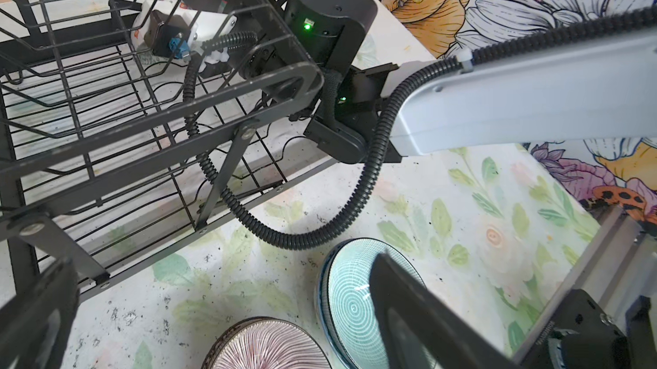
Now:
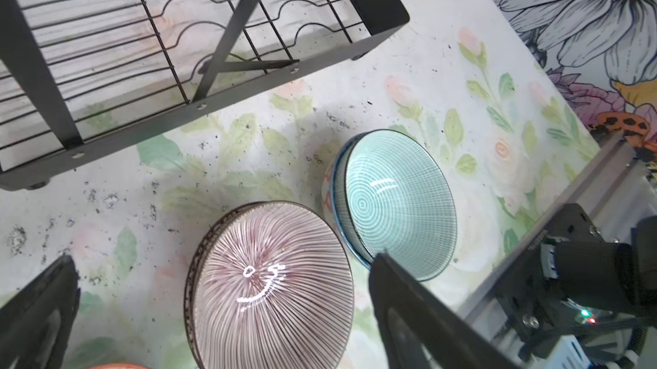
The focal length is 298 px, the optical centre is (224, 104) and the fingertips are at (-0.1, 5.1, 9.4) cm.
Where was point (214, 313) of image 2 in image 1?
out of view
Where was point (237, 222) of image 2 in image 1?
[236, 338]
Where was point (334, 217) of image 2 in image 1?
[323, 326]
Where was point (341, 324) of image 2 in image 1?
out of view
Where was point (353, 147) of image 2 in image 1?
[335, 256]
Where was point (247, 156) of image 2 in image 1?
[246, 265]
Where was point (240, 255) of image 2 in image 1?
out of view
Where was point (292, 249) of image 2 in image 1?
[287, 361]
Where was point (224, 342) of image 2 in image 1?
out of view
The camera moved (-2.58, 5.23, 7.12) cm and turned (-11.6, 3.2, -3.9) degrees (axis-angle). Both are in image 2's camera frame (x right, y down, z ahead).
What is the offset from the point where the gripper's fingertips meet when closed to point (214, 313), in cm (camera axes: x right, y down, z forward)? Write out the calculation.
In image 1: out of view, so can't triangulate
Estimated depth: about 20.6 cm
Right of the camera: about -0.7 cm
Down from the camera: about 13.6 cm
From the fingertips = (right, down, depth) - fingertips = (-0.7, 13.6, 20.6) - (-0.1, 5.1, 9.4) = (-0.6, 8.5, 11.2) cm
Would closing now pinch that exact spot? no
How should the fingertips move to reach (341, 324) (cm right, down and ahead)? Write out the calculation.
In image 1: out of view, so can't triangulate
Estimated depth: about 21.2 cm
Right of the camera: about 8.4 cm
Down from the camera: about 14.7 cm
From the fingertips = (right, down, depth) - fingertips = (8.4, 14.7, 21.2) - (-0.1, 5.1, 9.4) = (8.5, 9.6, 11.8) cm
Would closing now pinch that exact spot? no
